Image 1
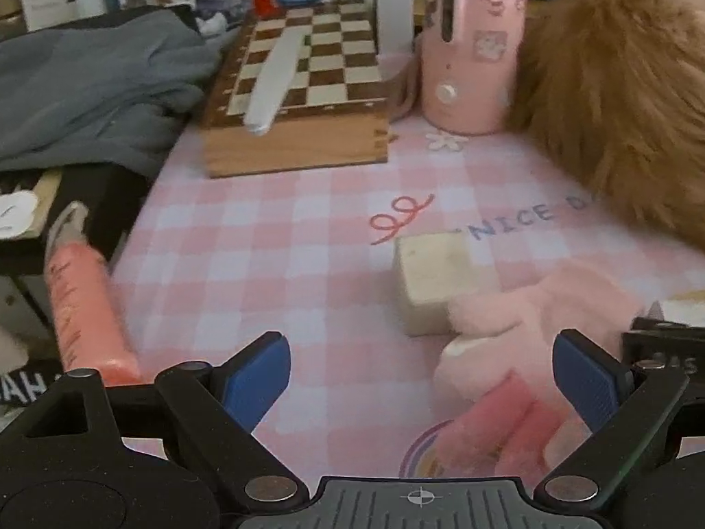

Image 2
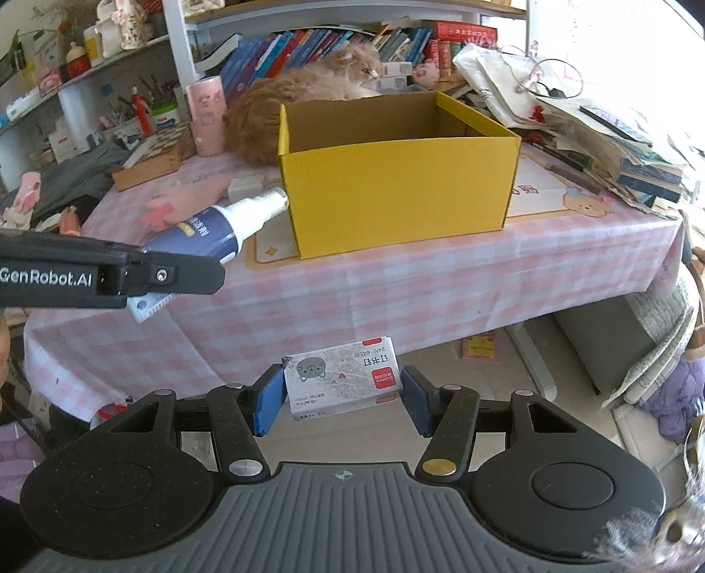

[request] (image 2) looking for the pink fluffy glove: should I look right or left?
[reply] left
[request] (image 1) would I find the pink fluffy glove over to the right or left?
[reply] right
